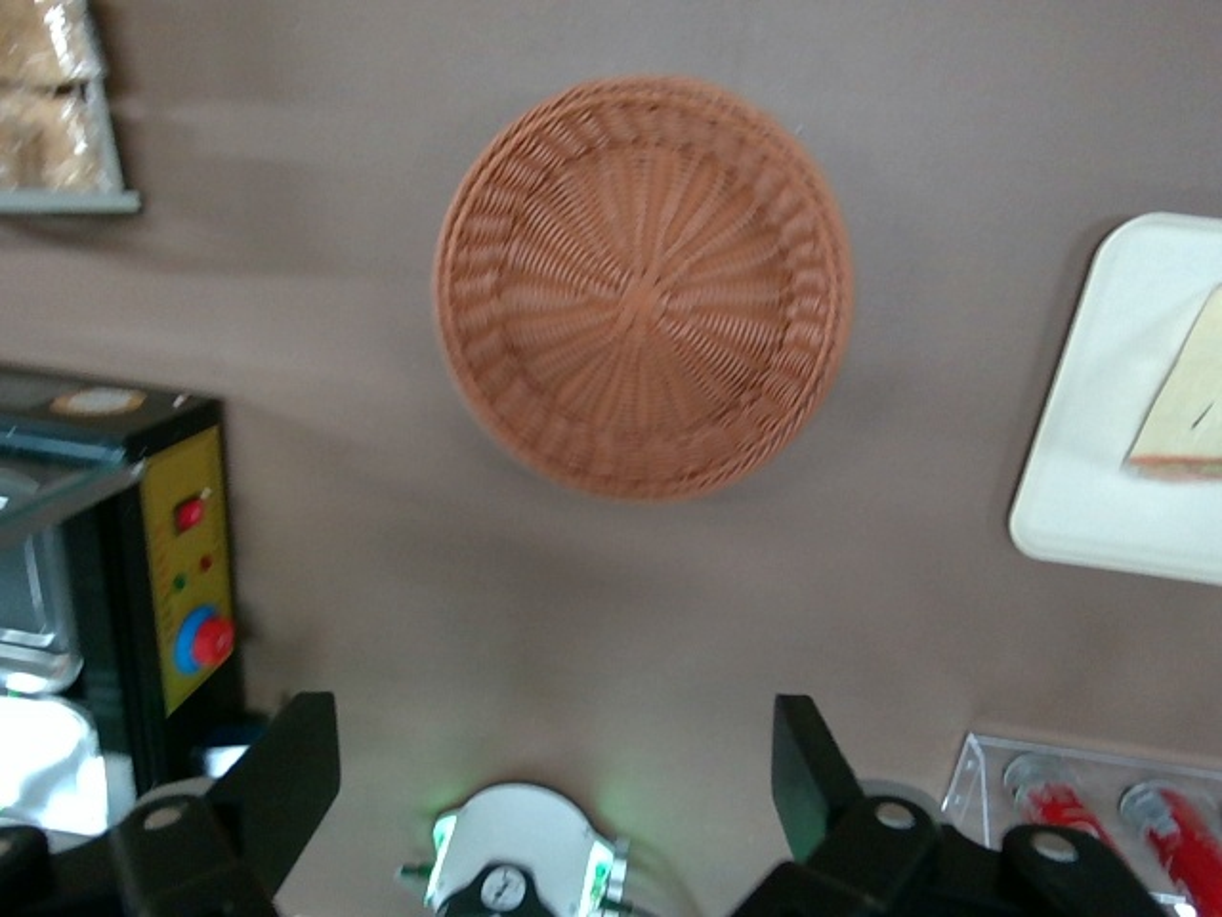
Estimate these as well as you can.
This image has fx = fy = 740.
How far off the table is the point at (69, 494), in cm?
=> 17.5cm.
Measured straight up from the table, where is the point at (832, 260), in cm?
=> 6.0cm.
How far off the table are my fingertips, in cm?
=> 44.7cm.
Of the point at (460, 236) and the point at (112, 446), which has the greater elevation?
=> The point at (112, 446).
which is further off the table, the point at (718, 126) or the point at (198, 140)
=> The point at (718, 126).
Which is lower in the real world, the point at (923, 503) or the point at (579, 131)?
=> The point at (923, 503).
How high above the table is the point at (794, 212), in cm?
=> 4.3cm.
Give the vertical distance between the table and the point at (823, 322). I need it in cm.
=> 5.2cm.
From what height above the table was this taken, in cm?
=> 58.0cm.
